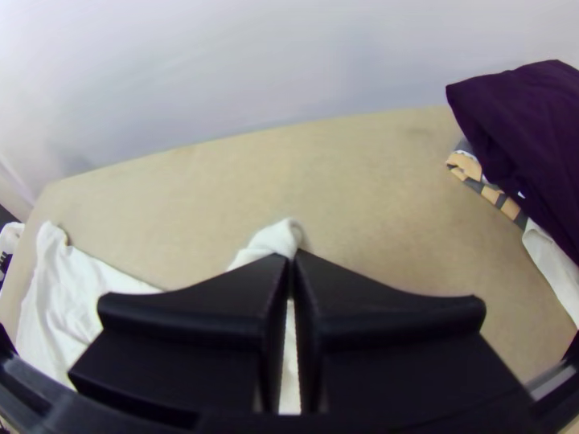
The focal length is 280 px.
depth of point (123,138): 49.5 centimetres
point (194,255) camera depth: 26.6 centimetres
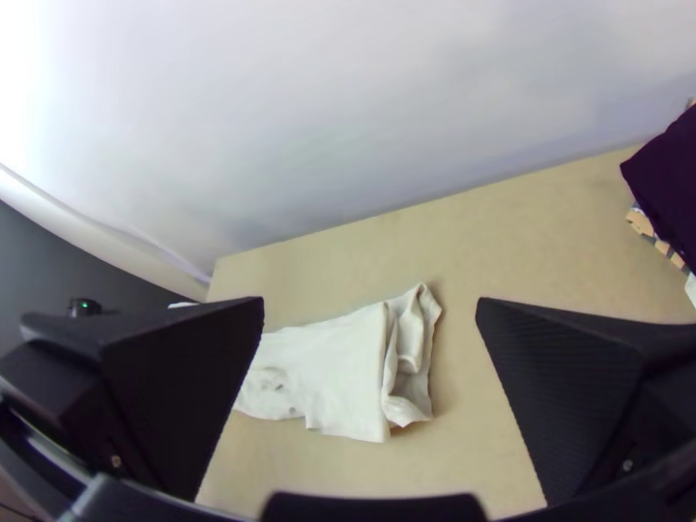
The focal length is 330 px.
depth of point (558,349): 6.1 centimetres
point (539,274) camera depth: 31.2 centimetres
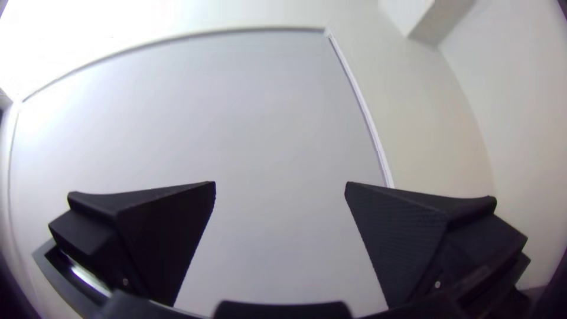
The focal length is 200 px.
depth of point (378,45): 81.9 centimetres
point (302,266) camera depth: 40.0 centimetres
